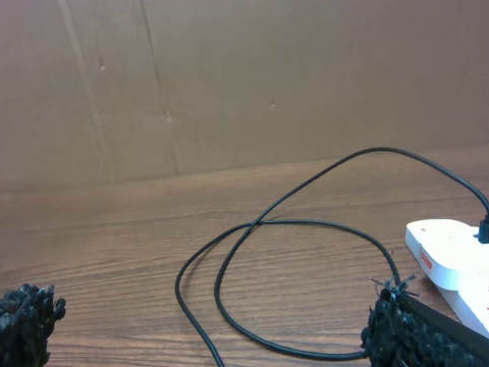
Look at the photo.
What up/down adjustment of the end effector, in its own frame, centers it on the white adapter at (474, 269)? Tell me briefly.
Shift 10.1 cm down.

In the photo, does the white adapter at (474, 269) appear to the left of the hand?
No.

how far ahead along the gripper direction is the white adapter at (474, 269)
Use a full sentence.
Moving straight along its axis, the tool tip reaches the level of the white adapter at (474, 269) after 13.9 cm.

